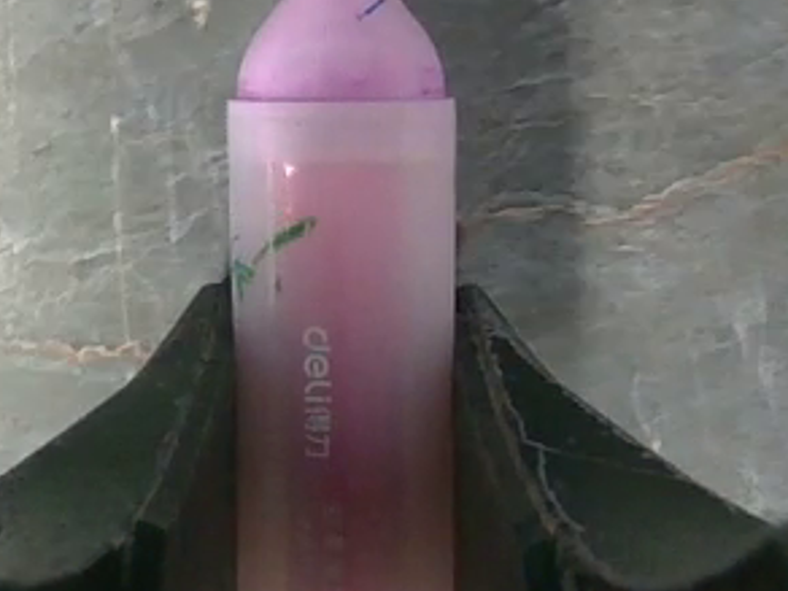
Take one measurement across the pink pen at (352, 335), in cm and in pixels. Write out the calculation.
True span: about 2.3 cm
Edge pixels: (234, 336), (452, 335)
Span in pixels = sqrt((452 - 234)^2 + (336 - 335)^2) = 218 px
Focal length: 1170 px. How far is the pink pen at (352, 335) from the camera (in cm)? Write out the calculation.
Depth = focal length * true span / span in pixels = 1170 * 2.3 / 218 = 12.3 cm
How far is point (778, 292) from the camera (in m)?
0.152
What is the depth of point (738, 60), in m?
0.143
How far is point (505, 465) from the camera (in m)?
0.089
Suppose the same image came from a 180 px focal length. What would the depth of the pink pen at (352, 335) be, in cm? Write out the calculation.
Depth = focal length * true span / span in pixels = 180 * 2.3 / 218 = 1.9 cm
